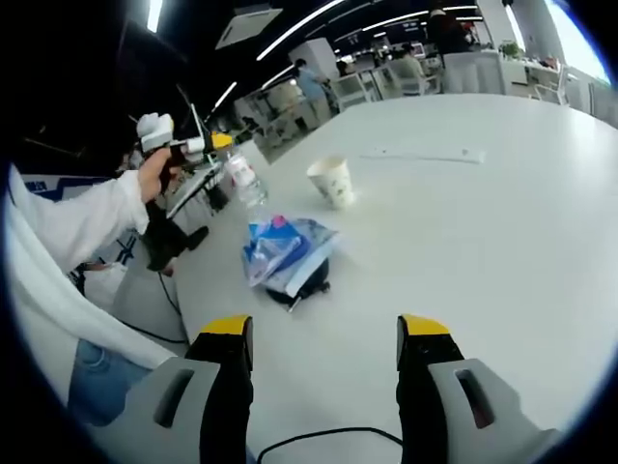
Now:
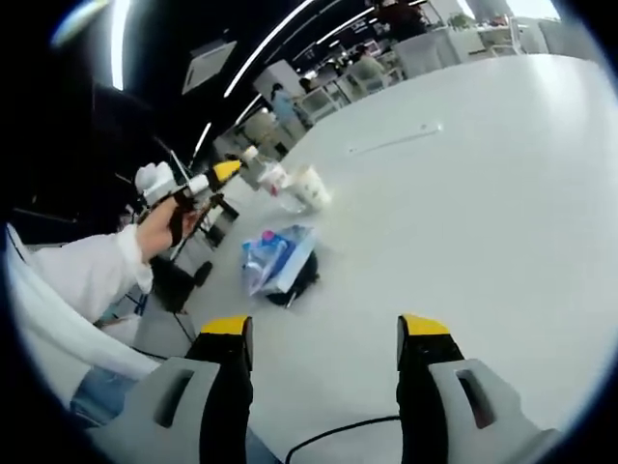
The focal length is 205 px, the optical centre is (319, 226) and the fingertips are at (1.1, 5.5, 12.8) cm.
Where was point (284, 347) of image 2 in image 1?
[280, 350]
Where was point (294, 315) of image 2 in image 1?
[296, 319]
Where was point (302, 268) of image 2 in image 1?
[314, 272]
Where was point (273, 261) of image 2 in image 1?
[282, 255]
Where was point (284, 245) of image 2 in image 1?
[298, 241]
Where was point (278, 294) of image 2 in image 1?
[283, 295]
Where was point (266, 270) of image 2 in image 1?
[273, 263]
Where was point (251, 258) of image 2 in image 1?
[259, 248]
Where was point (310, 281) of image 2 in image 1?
[319, 287]
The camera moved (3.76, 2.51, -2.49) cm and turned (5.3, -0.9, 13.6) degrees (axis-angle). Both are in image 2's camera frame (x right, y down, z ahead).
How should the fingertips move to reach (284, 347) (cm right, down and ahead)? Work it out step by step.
Match in image 1: (280, 350)
Lens distortion: too large to triangulate
Estimated depth ≈ 23.2 cm
Right of the camera ≈ -4.6 cm
Down from the camera ≈ 15.8 cm
From the fingertips = (right, down, depth) - fingertips = (-4.6, 15.8, 23.2) - (1.1, 5.5, 12.8) = (-5.7, 10.3, 10.4) cm
Between the fingers? no
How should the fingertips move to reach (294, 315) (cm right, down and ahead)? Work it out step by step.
Match in image 1: (296, 319)
Lens distortion: small
Without the rotation = (296, 319) rotated by (-5.3, 0.9, -13.6) degrees = (324, 345)
Shift in x = 324 - 294 = 30 px
Pixels from centre = 324 - 319 = 5 px
Depth = (focal length · move right - pixels from centre · move ahead) / shift = (205 · 3.76 - 5 · (-2.49)) / 30 = (770.8 - (-12.45)) / 30 = 783.25 / 30 = 26.1 cm
Right of the camera ≈ -3.5 cm
Down from the camera ≈ 12.2 cm
From the fingertips = (right, down, depth) - fingertips = (-3.5, 12.2, 26.1) - (1.1, 5.5, 12.8) = (-4.6, 6.7, 13.3) cm
Between the fingers? no
